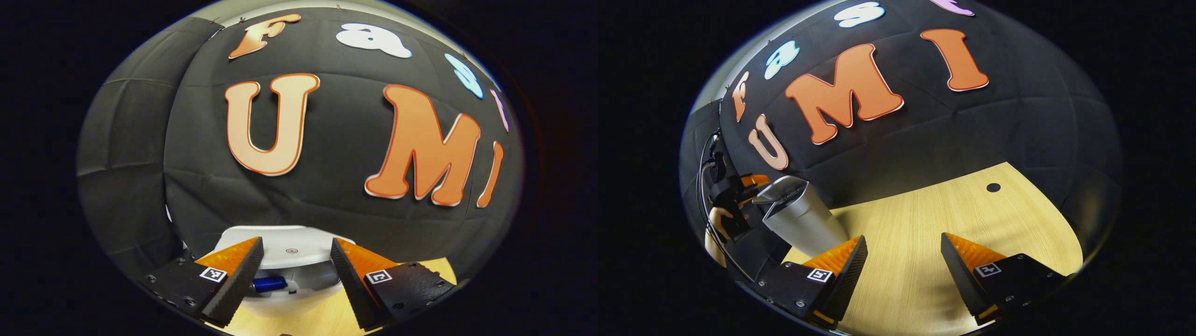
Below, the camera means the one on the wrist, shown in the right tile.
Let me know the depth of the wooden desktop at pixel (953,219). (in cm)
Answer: 42.0 cm
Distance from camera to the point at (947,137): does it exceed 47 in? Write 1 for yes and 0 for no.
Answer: 0
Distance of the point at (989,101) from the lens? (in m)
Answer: 0.379 m
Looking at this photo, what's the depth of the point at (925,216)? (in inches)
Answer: 19.0 in
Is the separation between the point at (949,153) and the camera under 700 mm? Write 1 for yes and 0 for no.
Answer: 1
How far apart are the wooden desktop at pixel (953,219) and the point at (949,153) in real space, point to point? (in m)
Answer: 0.262 m
